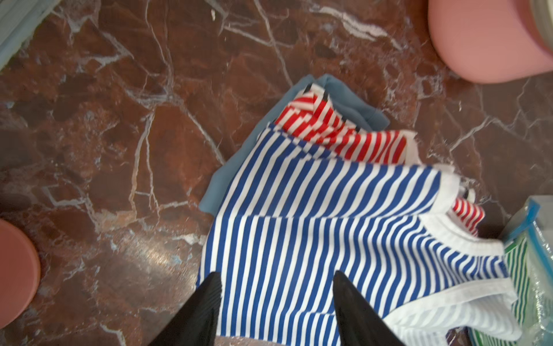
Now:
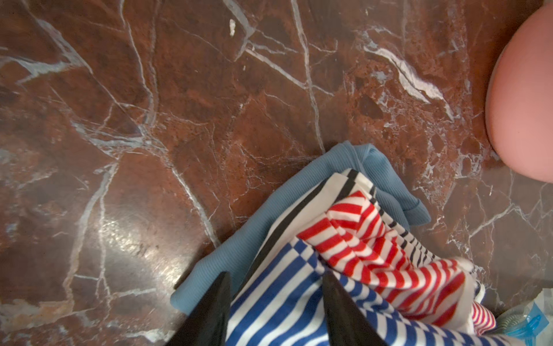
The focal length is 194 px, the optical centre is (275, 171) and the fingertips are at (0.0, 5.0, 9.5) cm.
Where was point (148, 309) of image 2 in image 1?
[184, 218]
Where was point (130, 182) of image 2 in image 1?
[163, 125]
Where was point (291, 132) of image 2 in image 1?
[266, 78]
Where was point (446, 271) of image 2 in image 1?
[387, 134]
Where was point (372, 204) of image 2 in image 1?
[324, 101]
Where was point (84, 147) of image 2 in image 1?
[133, 105]
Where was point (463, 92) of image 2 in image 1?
[405, 26]
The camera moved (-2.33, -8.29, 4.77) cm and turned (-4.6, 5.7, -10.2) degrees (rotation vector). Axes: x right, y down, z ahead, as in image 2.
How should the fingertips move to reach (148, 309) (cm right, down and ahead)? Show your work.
In image 1: (184, 218)
Lens distortion: small
Without the rotation = (184, 218) rotated by (4.6, -5.7, 10.2) degrees = (155, 185)
Parallax in y = 185 - 309 = -124 px
Pixels from centre = 185 - 171 = 14 px
Depth = (focal length · move down - pixels from centre · move ahead) / parallax = (194 · (-8.29) - 14 · 4.77) / (-124) = (-1608.26 - 66.78) / (-124) = -1675.04 / (-124) = 13.5 cm
Right of the camera ≈ -8.9 cm
Down from the camera ≈ 9.0 cm
Offset = (right, down, depth) - fingertips = (-8.9, 9.0, 13.5) - (0.0, 5.0, 9.5) = (-8.9, 4.0, 4.0) cm
If I closed now, would that point be between the fingertips? no
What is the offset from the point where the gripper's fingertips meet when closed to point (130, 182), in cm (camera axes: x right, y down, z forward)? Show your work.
In image 1: (163, 125)
Lens distortion: small
Without the rotation = (163, 125) rotated by (4.6, -5.7, 10.2) degrees = (145, 82)
Parallax in y = 82 - 182 = -100 px
Pixels from centre = 82 - 171 = -89 px
Depth = (focal length · move down - pixels from centre · move ahead) / parallax = (194 · (-8.29) - (-89) · 4.77) / (-100) = (-1608.26 - (-424.53)) / (-100) = -1183.73 / (-100) = 11.8 cm
Right of the camera = (x - centre x) · depth / focal length = (130 - 275) · 11.8 / 194 = -8.8 cm
Down from the camera = (y - centre y) · depth / focal length = (182 - 171) · 11.8 / 194 = 0.7 cm
Offset = (right, down, depth) - fingertips = (-8.8, 0.7, 11.8) - (0.0, 5.0, 9.5) = (-8.8, -4.3, 2.3) cm
If I closed now, would that point be between the fingertips? no
